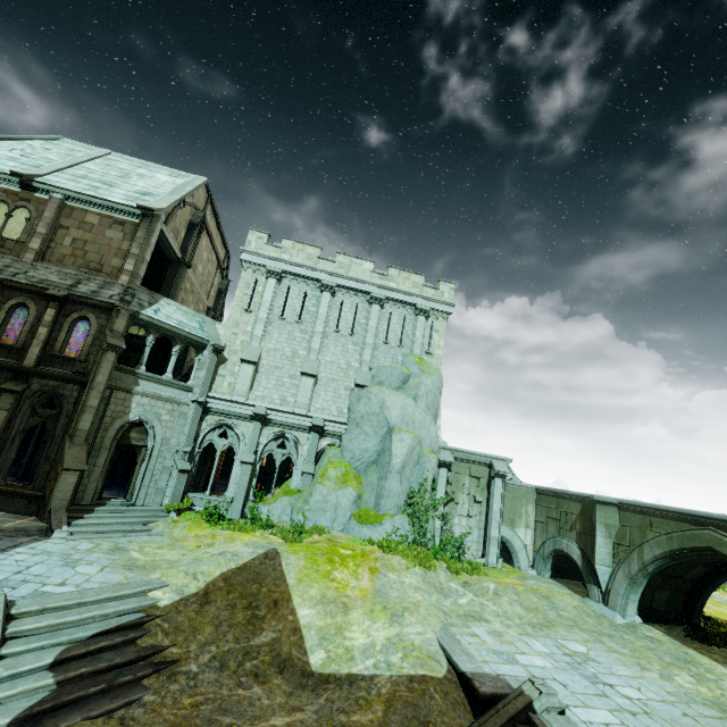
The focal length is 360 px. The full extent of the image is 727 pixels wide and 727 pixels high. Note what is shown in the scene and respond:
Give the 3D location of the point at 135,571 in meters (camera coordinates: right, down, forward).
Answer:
(-7.18, 6.57, 11.46)

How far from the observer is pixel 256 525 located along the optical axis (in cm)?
1689

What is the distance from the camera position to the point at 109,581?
10.5 metres

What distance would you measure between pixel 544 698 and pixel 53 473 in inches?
705

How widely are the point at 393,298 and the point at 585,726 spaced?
20.0m

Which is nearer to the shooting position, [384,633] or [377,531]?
[384,633]

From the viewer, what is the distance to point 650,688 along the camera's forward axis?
10.0 m

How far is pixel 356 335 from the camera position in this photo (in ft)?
74.6

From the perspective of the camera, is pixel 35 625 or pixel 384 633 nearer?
pixel 35 625

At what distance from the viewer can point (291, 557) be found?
13.1 meters

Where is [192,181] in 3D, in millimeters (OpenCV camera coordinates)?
(-10949, -11677, 23281)

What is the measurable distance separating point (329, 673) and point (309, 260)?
2007 cm

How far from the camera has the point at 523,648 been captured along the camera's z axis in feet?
36.6

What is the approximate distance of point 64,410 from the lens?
15156 mm

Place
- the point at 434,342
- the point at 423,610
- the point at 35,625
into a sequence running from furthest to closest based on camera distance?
the point at 434,342 → the point at 423,610 → the point at 35,625

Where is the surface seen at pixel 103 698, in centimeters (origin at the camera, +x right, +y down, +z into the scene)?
(-524, 675, 733)

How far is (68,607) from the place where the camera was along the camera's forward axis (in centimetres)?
884

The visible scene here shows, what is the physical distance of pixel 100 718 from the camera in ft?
23.0

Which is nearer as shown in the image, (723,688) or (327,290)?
(723,688)

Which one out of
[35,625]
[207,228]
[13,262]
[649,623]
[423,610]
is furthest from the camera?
[207,228]

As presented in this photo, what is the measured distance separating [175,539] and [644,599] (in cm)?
2051

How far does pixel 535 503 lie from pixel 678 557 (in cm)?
852

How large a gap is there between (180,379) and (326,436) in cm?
1244
